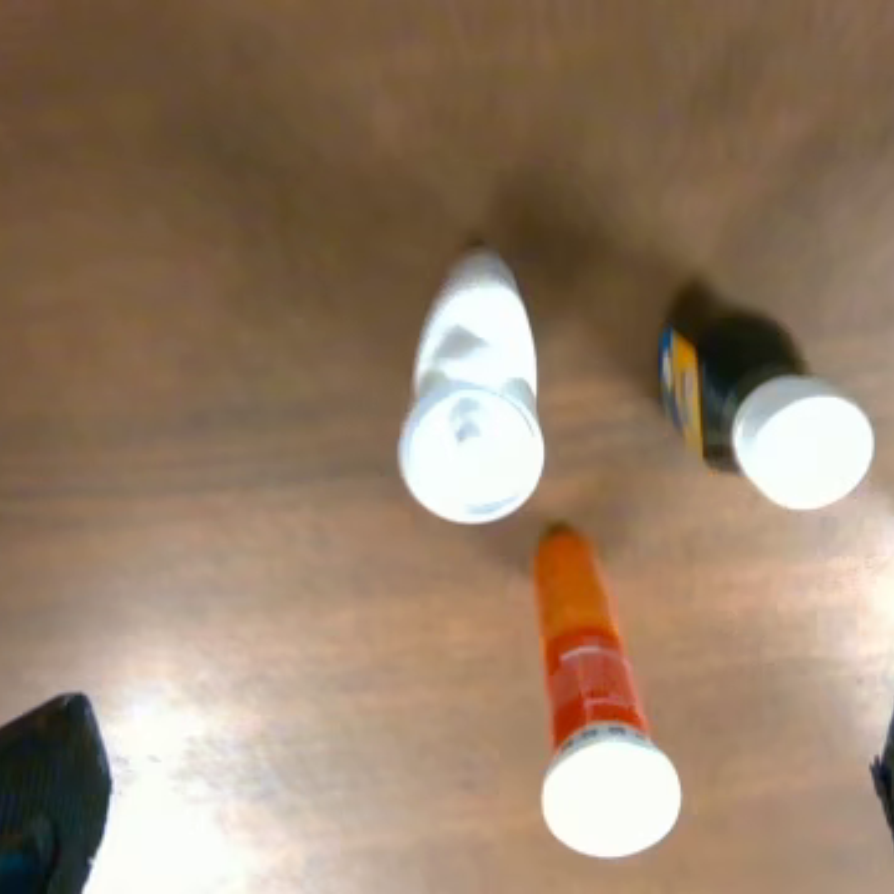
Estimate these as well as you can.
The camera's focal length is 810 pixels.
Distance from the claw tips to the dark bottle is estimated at 0.126 m.
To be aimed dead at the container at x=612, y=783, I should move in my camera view down.
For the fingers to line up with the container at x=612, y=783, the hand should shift 0.028 m right.
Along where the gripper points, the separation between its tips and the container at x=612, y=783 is 0.071 m.
